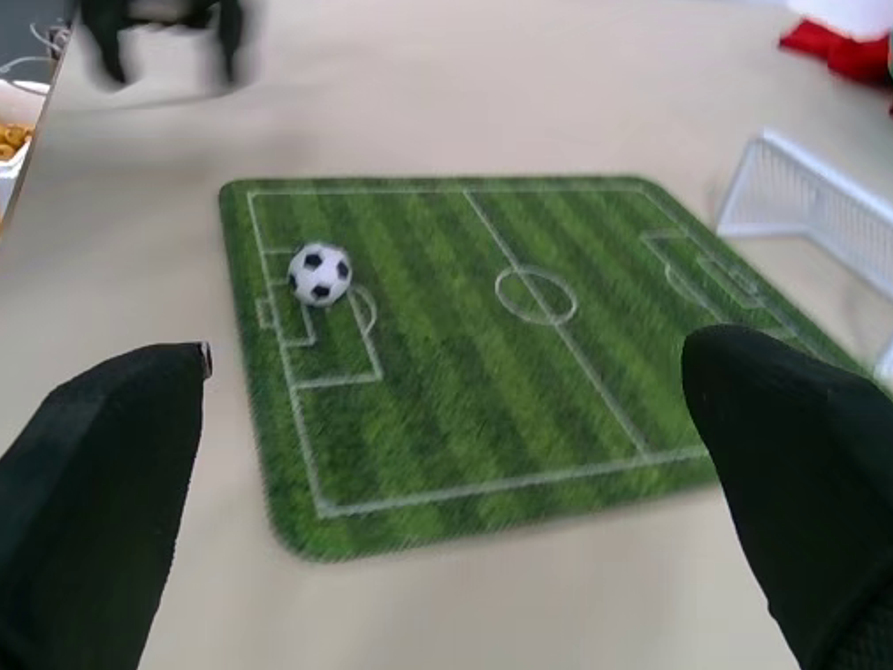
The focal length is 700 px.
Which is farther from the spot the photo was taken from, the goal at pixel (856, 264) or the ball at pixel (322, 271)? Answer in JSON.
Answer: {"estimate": "goal"}
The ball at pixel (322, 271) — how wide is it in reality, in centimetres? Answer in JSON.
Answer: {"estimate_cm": 2.4}
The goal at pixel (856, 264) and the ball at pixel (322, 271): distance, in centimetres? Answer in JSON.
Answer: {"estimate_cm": 26.9}
